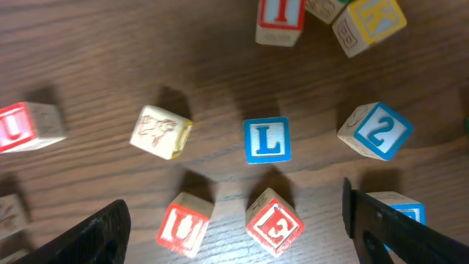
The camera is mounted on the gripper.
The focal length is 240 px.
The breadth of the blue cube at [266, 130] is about 3.0 centimeters.
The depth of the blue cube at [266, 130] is 16.1 centimeters.
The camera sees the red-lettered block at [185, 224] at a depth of 16.3 centimeters.
